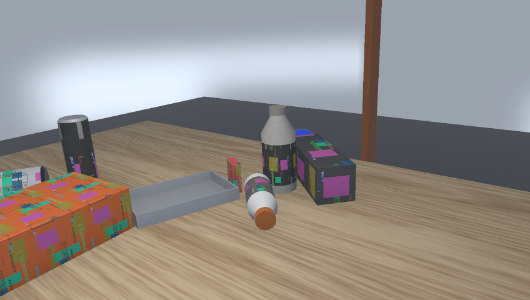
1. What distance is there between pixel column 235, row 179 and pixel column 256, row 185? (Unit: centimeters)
About 8.8 centimetres
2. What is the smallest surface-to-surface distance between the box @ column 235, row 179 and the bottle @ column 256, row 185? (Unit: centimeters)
About 2.9 centimetres
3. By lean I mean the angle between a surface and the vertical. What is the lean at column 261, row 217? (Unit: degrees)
About 1 degree
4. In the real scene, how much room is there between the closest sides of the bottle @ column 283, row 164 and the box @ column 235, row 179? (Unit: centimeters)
About 4.0 centimetres
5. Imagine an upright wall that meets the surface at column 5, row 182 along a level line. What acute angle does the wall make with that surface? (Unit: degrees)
About 50 degrees
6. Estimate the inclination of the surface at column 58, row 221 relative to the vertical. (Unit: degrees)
About 0 degrees
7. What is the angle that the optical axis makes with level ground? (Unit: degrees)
About 18 degrees
